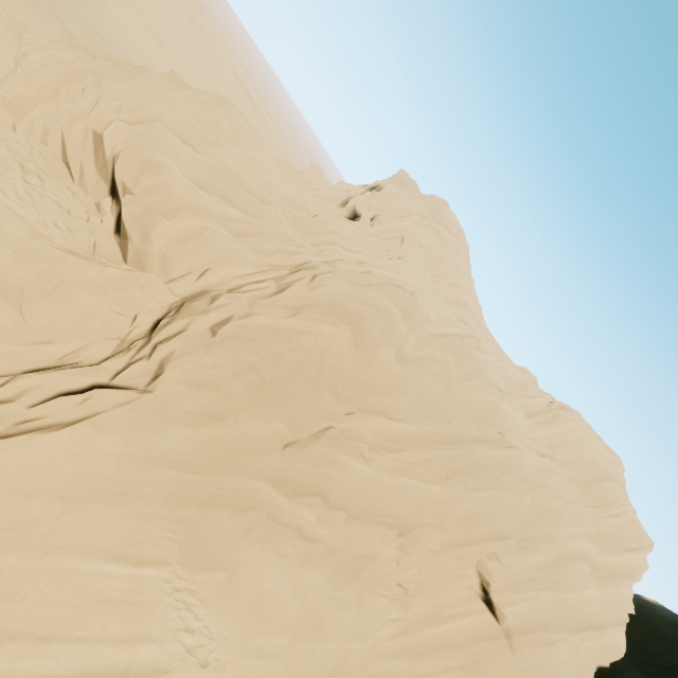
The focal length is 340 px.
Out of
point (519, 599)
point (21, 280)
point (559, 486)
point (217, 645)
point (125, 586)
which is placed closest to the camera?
point (125, 586)

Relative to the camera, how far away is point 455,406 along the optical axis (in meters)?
13.0

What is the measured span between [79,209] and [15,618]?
13.0 metres

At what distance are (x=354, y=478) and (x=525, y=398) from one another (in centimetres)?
1230

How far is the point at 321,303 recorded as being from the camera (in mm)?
9031

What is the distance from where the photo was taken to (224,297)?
9.50m

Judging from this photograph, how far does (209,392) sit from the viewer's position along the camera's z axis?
323 inches

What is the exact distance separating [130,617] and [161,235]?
34.7 feet

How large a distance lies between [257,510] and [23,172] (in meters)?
13.8

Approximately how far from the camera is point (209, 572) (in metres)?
7.50

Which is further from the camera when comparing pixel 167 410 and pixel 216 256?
pixel 216 256

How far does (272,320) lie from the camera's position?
8578 millimetres

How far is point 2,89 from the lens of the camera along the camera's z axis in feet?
50.5

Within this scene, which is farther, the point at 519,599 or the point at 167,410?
the point at 519,599

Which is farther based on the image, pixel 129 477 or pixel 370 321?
pixel 370 321

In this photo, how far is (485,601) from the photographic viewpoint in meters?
13.2

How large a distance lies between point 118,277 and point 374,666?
15.3m

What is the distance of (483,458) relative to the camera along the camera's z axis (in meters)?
12.0

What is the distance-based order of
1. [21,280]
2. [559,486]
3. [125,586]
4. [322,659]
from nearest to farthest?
[125,586], [322,659], [21,280], [559,486]

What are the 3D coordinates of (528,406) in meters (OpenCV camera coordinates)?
(9.75, 3.47, 17.48)

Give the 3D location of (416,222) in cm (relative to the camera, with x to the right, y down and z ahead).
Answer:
(466, -695, 2030)

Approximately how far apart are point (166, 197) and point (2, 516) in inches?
382

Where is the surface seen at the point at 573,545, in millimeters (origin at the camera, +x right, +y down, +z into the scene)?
(9566, 8400, 13820)
